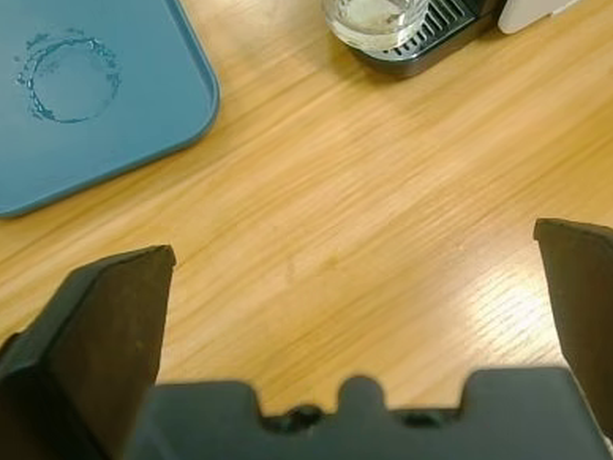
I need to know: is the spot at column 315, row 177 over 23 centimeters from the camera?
yes

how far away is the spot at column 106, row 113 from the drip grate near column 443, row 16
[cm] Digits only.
21.8

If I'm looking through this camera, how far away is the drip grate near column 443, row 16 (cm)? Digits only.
29.8

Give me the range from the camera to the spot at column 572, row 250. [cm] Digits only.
9.9

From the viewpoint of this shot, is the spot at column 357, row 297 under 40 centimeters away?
yes

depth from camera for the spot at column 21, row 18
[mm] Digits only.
341

